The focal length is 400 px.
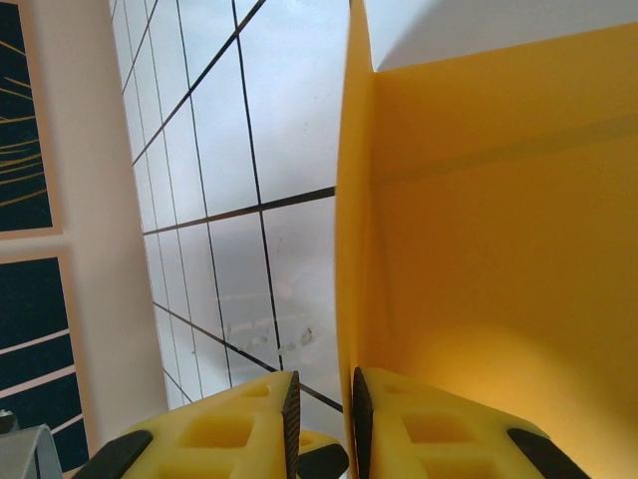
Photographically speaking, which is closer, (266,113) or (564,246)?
(564,246)

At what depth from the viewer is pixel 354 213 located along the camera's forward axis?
0.122 metres

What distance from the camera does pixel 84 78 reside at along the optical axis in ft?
1.864

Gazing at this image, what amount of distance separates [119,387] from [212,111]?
49.3cm

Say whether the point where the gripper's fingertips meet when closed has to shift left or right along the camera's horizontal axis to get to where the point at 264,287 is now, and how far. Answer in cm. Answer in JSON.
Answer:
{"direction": "left", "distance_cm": 3.5}

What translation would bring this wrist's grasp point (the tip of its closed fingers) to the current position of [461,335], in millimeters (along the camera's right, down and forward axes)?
(41, -6, 27)

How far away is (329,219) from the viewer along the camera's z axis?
0.171 metres

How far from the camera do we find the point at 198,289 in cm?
36.2

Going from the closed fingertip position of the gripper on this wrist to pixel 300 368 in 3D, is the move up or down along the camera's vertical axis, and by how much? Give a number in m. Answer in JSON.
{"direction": "down", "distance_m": 0.033}

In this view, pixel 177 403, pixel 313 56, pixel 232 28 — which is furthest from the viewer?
pixel 177 403

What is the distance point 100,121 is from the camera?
22.66 inches

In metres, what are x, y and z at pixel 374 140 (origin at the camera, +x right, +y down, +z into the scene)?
(0.020, -0.036, 0.139)

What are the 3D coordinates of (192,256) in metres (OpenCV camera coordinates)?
(-0.116, 0.012, 0.362)

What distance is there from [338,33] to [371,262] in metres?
0.088

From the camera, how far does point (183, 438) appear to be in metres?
0.064

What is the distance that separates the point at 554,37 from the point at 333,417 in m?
0.174

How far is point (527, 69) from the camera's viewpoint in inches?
3.69

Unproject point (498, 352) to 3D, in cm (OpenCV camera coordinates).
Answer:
(5.1, 3.1, 11.0)

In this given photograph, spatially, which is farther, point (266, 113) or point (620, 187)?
point (266, 113)

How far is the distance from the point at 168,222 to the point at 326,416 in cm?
30.1

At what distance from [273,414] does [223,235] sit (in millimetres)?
228

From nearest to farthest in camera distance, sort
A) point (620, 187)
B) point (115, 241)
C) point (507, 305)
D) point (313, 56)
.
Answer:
point (620, 187) → point (507, 305) → point (313, 56) → point (115, 241)

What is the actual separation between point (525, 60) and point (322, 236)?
105mm

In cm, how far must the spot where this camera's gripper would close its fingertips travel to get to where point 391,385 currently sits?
2.0

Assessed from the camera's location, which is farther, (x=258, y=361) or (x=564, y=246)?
(x=258, y=361)

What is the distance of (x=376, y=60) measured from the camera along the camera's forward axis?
13.4 cm

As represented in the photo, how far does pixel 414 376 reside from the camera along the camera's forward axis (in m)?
0.137
